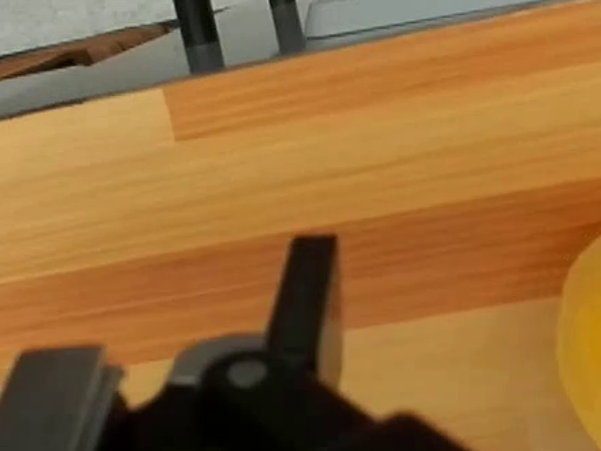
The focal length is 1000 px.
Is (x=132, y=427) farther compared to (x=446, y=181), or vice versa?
(x=446, y=181)

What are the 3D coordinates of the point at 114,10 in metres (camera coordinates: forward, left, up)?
(0.871, 0.155, 0.183)

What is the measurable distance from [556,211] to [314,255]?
0.135 metres

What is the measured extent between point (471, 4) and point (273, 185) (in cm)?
11.0

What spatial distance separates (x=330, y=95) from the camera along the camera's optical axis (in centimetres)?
26.5

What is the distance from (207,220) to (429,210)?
0.203 ft

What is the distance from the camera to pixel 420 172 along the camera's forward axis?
0.873 feet

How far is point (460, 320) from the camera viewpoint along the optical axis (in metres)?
0.278

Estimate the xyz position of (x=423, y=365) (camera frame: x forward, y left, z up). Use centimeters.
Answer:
(28.6, -3.5, -4.0)

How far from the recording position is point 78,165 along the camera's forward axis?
0.287m

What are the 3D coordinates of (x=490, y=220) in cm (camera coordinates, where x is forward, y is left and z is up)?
(26.6, -5.1, 0.1)

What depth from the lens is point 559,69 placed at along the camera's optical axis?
24.9 cm

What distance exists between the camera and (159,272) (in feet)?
0.961

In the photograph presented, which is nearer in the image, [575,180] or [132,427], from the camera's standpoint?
[132,427]

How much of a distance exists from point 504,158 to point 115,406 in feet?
0.552

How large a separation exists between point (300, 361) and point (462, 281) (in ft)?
0.517

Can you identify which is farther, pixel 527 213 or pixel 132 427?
pixel 527 213

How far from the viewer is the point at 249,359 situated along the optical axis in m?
0.118

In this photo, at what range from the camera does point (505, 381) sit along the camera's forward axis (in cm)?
28.2

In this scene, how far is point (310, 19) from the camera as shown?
37.8cm
